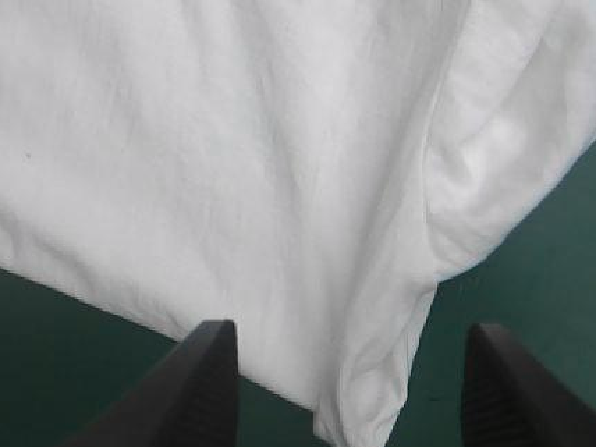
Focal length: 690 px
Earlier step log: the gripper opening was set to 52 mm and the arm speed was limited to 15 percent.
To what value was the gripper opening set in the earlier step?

52 mm

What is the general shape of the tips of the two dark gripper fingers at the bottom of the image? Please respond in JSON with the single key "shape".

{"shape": "blunt with rounded corners"}

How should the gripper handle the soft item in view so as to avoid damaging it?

It should pinch a raised fold gently and lift slowly, without pulling sharply.

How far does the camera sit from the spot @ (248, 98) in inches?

Approximately 11.3 inches.

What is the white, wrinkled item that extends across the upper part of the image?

It is a piece of white fabric, possibly a garment.

